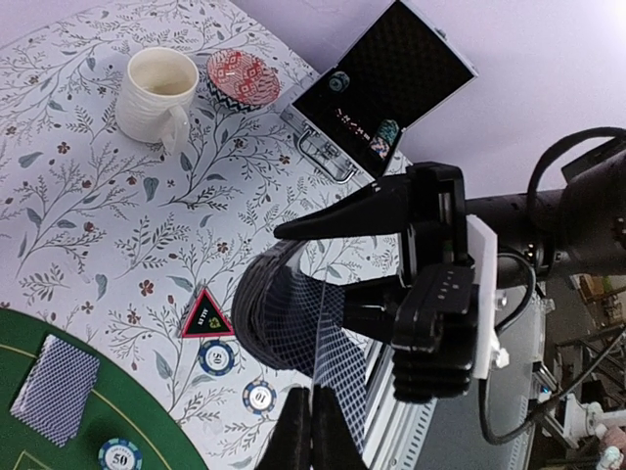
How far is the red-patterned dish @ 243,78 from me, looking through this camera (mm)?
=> From the viewpoint of this photo, the red-patterned dish @ 243,78 is 490 millimetres away.
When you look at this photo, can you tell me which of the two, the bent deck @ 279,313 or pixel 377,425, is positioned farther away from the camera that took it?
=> Given the bent deck @ 279,313 and pixel 377,425, the farther one from the lens is pixel 377,425.
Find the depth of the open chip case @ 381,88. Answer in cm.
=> The distance from the camera to the open chip case @ 381,88 is 62.3 centimetres.
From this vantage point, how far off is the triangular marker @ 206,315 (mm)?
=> The estimated depth of the triangular marker @ 206,315 from the camera is 344 millimetres.
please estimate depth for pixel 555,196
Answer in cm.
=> In this image, the depth of pixel 555,196 is roughly 15.5 centimetres.
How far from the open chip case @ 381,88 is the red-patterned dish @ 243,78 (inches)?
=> The vector from the red-patterned dish @ 243,78 to the open chip case @ 381,88 has a length of 11.4 inches.
